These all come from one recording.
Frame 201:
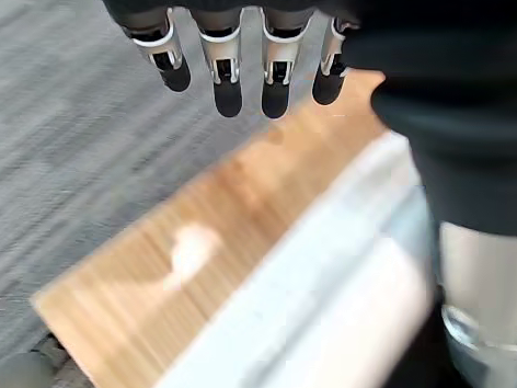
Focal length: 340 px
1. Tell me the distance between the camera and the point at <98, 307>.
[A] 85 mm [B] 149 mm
[B]
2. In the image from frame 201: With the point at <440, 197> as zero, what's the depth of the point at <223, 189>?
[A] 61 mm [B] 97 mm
[B]
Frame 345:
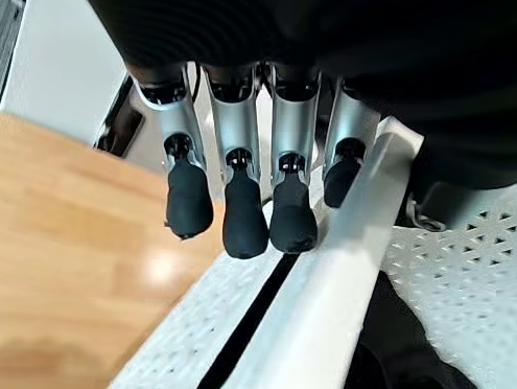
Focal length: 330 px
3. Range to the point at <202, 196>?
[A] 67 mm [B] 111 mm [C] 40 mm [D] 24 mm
[B]
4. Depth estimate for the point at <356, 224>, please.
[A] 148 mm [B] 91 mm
[B]
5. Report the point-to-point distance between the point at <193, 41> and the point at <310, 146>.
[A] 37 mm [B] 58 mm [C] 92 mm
[B]
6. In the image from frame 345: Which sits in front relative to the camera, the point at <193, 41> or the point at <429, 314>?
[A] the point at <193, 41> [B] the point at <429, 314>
[A]
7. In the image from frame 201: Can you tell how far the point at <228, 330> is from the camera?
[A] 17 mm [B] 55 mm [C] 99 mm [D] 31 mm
[C]
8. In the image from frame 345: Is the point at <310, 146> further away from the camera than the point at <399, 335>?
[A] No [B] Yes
[A]
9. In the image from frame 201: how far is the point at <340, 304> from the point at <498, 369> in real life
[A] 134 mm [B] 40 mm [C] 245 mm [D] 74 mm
[B]
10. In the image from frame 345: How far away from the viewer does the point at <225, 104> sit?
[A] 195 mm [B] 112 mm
[B]
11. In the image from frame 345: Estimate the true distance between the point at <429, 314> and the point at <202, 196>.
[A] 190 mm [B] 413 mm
[A]
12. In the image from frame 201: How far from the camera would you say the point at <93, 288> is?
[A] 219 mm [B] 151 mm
[B]
